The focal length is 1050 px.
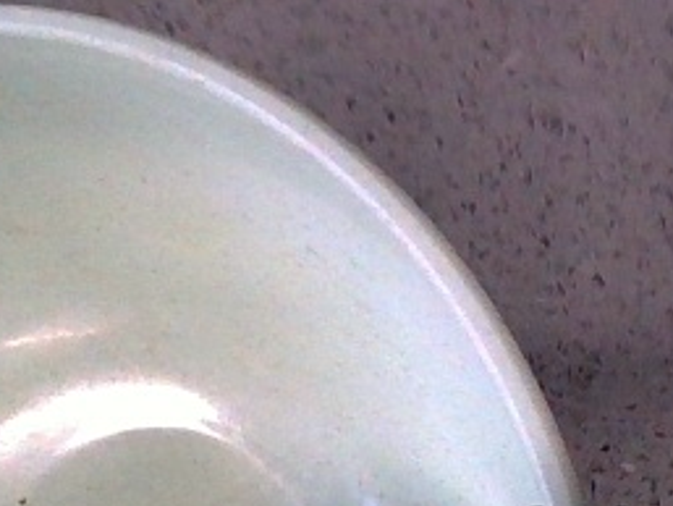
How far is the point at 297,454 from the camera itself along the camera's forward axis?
0.14m

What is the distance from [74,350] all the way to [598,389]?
9.0cm

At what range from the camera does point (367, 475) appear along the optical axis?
137 millimetres

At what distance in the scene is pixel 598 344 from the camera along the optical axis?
0.609ft

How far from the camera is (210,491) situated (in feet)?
0.49

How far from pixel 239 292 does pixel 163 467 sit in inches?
1.25

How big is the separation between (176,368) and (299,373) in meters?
0.02

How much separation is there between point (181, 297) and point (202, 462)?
0.99 inches

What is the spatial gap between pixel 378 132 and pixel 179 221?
0.266 feet

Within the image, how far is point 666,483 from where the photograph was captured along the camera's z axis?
0.579 feet

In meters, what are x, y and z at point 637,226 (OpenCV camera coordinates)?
(0.056, -0.005, 0.191)

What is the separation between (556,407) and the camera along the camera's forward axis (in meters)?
0.18

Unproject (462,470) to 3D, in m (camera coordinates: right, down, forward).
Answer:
(0.015, 0.026, 0.121)

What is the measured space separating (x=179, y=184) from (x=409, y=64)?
0.09m

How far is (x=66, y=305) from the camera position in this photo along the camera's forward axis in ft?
0.48

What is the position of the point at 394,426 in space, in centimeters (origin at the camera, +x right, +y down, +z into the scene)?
(0.7, 2.2, 13.0)

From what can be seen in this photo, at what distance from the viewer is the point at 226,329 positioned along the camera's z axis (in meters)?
0.14

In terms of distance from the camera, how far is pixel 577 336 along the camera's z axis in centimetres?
18.7
